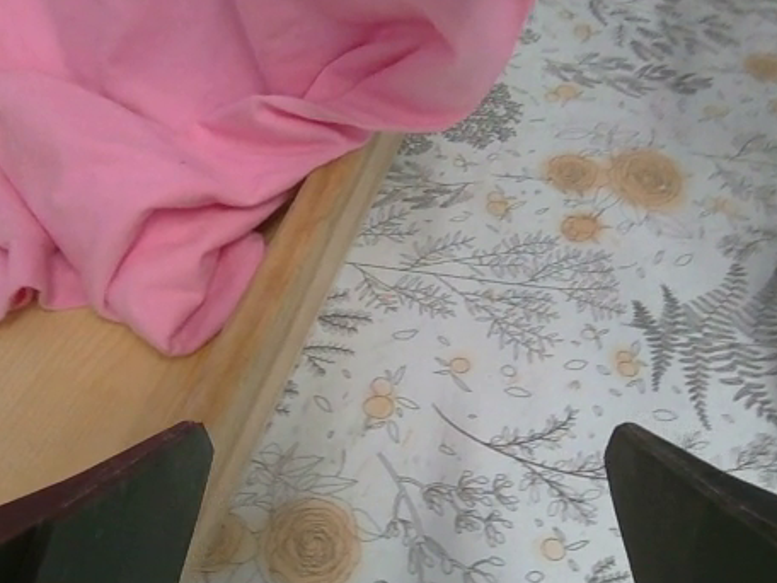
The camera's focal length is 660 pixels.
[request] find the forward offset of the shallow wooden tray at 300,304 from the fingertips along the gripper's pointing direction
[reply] Still 11 cm.
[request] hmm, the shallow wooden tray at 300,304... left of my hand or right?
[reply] Easy: left.
